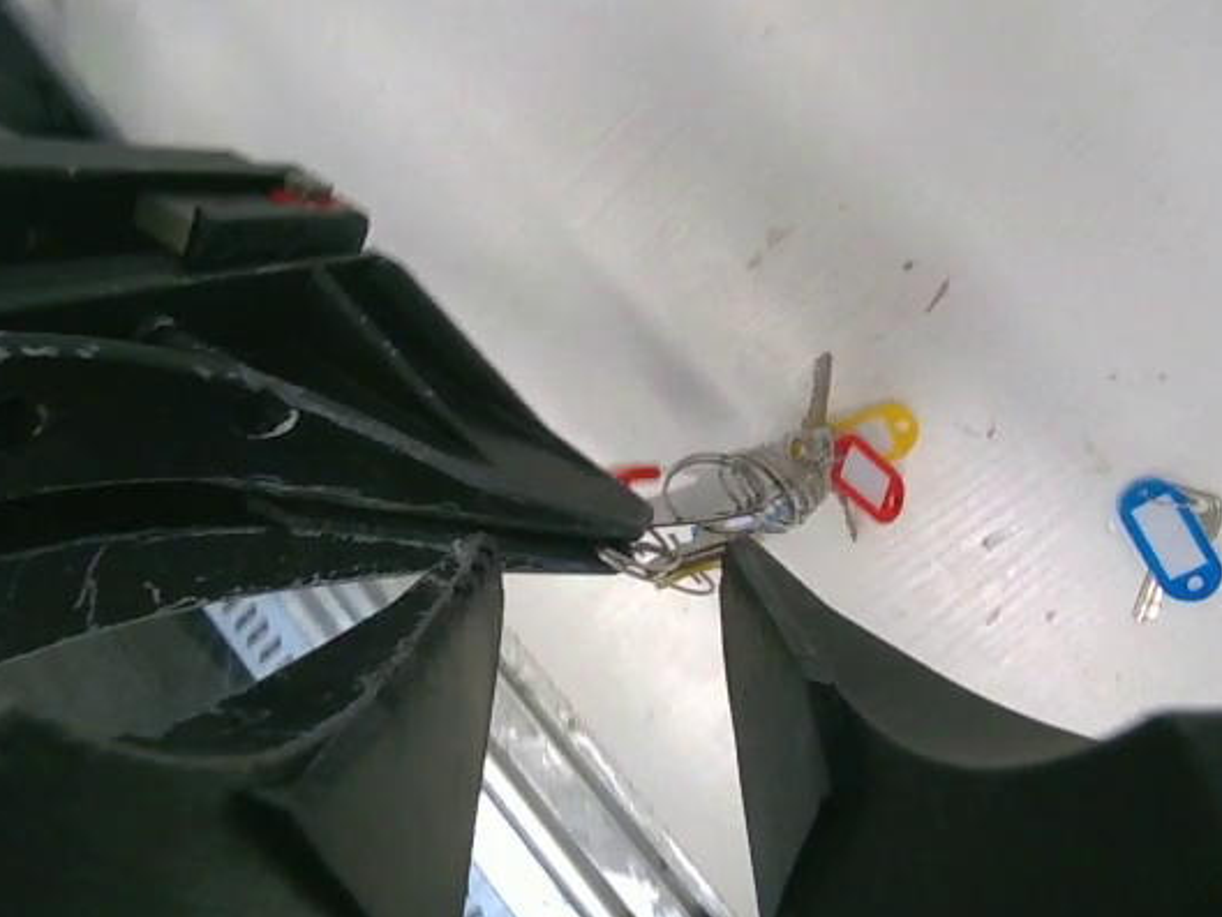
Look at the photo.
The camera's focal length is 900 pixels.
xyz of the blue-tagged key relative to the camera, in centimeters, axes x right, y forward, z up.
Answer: 20.2, 33.0, -3.2
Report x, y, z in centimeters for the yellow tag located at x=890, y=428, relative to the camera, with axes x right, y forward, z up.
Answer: 10.7, 35.7, 0.8
